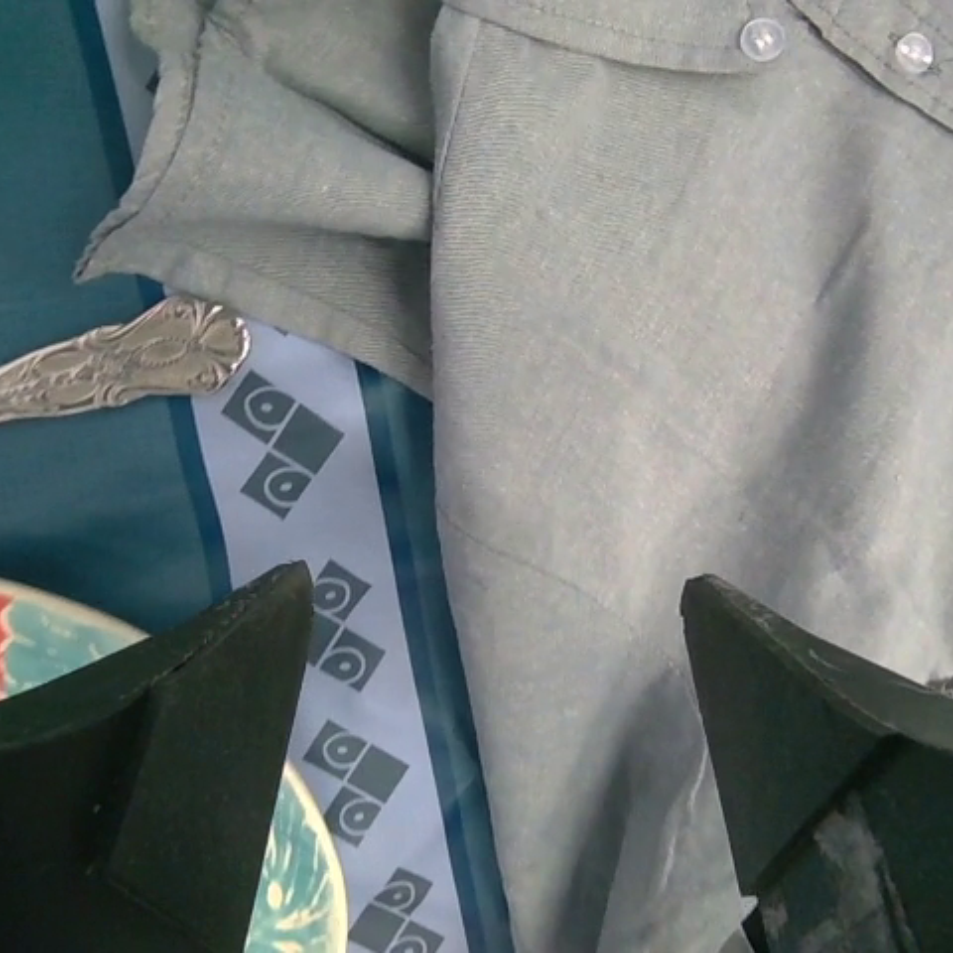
### Report fingertip-to-silver utensil handle at [90, 380] range. Spell it out.
five inches

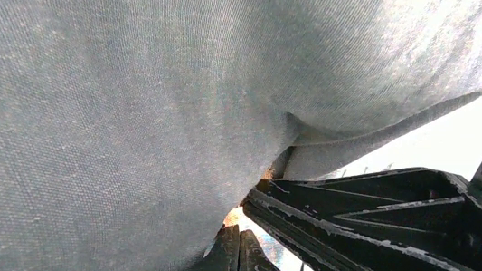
### Report fingertip-to-clothing at [135, 101] range. Spell it out.
three inches

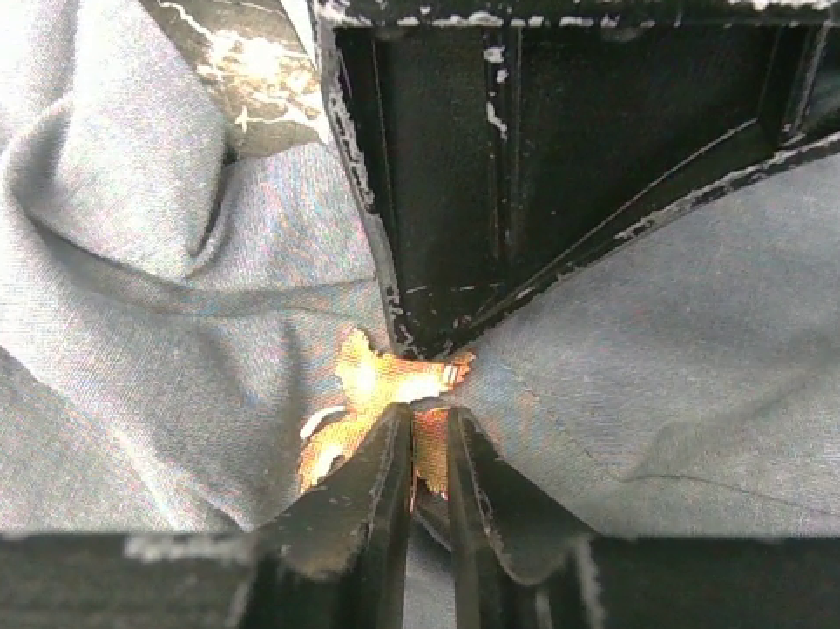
### Report fingertip-to-shirt cloth at [61, 272] range. Spell it out.
three inches

